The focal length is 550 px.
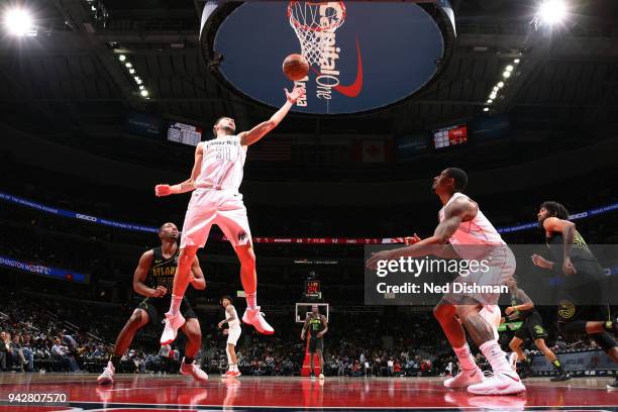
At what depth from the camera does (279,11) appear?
10703mm

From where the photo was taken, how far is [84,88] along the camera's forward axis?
23094 millimetres

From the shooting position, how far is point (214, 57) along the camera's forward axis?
11453 mm

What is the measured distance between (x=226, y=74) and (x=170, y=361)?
12.1 meters

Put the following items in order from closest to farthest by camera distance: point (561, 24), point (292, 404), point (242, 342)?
point (292, 404), point (561, 24), point (242, 342)

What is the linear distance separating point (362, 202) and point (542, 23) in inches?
722

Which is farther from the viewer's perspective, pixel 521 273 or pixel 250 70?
pixel 521 273

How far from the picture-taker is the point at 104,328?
27.2 m

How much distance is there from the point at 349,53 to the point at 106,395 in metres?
9.43

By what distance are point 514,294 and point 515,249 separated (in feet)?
70.7

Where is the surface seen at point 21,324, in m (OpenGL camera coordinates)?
(-10.60, -4.38, -20.41)

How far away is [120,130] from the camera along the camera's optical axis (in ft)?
93.5

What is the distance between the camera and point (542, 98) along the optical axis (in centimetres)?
2361

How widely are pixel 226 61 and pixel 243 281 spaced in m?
7.85

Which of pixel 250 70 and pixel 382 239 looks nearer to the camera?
pixel 250 70

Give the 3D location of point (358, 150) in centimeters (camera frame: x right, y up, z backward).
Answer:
(258, 284, -2858)

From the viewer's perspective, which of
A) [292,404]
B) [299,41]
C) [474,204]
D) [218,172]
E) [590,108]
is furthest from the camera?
[590,108]

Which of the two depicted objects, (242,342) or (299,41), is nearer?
(299,41)

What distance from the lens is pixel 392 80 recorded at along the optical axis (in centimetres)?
1261

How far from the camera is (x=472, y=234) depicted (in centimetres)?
442

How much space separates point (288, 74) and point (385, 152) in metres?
22.8

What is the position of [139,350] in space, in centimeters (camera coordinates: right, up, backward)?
(-739, -633, -2416)

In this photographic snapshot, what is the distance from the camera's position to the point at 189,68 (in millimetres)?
20719
